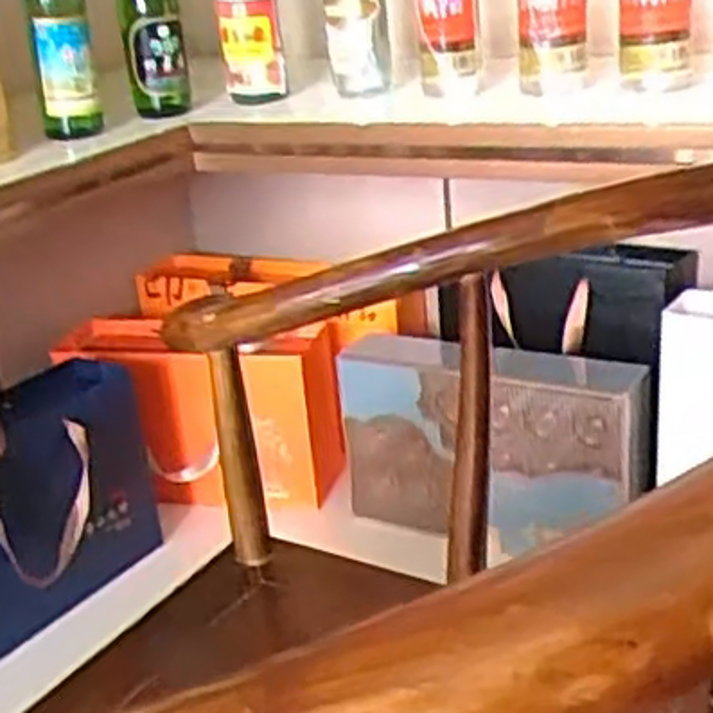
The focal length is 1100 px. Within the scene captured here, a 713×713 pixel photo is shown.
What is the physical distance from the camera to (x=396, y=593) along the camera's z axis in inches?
35.17

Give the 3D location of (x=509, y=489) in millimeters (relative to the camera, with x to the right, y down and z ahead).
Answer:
(180, 158, 1307)

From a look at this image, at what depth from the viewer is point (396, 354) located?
1.325 metres

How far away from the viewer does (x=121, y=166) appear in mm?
1182

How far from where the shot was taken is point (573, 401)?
1211 millimetres

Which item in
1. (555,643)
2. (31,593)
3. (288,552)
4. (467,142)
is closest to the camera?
(555,643)

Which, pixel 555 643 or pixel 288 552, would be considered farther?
pixel 288 552

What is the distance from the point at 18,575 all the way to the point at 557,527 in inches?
23.92

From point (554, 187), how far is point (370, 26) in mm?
311

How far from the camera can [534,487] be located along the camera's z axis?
1.274m

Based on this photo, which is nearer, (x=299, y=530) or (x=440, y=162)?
(x=440, y=162)

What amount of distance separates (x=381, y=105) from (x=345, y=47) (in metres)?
0.073

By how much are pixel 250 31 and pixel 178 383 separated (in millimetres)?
442

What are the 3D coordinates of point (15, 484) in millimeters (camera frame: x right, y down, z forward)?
(-368, 138, 1167)

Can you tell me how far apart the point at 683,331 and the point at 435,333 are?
30.6cm

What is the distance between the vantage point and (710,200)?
1.966ft

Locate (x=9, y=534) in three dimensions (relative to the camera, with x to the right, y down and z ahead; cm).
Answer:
(-37.6, 19.3, 117.2)

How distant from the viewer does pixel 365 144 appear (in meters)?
1.115

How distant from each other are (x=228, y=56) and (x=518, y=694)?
1138 millimetres

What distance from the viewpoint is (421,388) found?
1.298 m

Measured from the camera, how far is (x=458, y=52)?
3.735ft

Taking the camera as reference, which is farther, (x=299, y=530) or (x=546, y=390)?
(x=299, y=530)

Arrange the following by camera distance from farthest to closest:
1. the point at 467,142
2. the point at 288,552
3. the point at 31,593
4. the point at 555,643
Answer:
1. the point at 31,593
2. the point at 467,142
3. the point at 288,552
4. the point at 555,643
